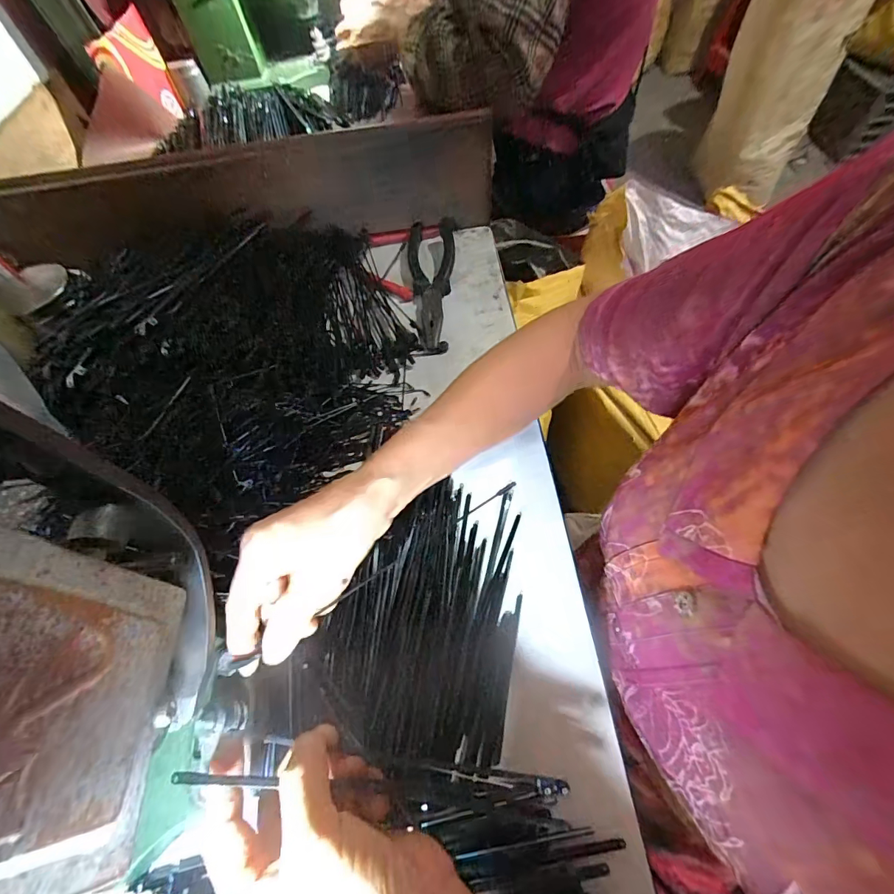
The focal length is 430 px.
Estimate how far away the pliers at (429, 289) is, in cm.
48.3
